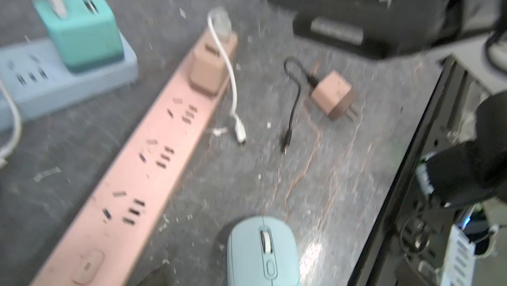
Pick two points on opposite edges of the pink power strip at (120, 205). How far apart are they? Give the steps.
True size ≈ 4.7 cm
Edges: (95, 188), (153, 228)
Size in the image = sqrt((153 - 95)^2 + (228 - 188)^2) = 70 px
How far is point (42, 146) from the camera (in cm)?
19.0
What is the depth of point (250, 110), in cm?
27.4
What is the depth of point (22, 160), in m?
0.182
